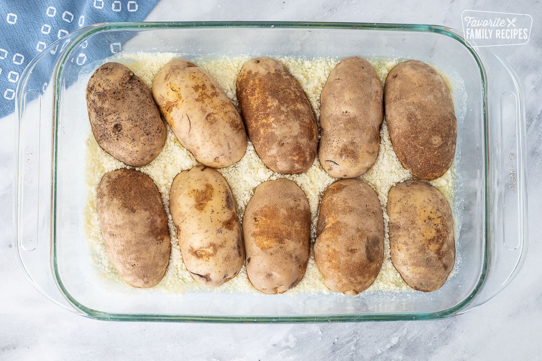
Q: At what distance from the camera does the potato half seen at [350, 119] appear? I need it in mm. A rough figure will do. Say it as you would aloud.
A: Three hundred ninety millimetres.
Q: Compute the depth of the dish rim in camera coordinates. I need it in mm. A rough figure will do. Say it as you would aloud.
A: Four hundred four millimetres.
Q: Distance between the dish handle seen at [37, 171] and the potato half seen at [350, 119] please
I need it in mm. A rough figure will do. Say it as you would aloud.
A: Two hundred forty-four millimetres.
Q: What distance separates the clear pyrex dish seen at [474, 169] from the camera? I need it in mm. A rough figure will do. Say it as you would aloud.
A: Four hundred twenty-nine millimetres.
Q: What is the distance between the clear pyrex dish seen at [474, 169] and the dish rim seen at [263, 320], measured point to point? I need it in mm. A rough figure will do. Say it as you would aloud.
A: Two hundred two millimetres.
